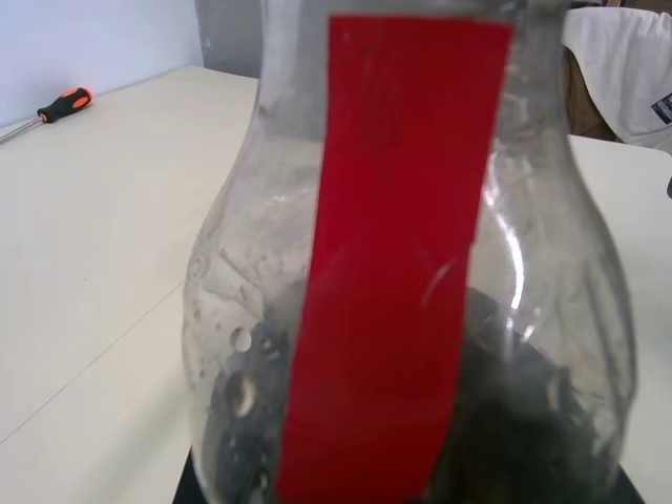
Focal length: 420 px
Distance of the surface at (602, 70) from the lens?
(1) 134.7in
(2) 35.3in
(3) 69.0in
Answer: 2
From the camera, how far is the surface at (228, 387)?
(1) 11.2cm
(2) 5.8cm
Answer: 2
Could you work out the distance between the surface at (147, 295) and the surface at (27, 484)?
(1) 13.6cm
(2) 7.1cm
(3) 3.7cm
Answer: 1
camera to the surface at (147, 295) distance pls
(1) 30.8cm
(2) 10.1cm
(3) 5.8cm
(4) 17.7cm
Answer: 1
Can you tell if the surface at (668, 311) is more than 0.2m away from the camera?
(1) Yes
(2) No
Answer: 1
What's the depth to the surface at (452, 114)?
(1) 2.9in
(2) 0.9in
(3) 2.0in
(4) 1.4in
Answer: 3
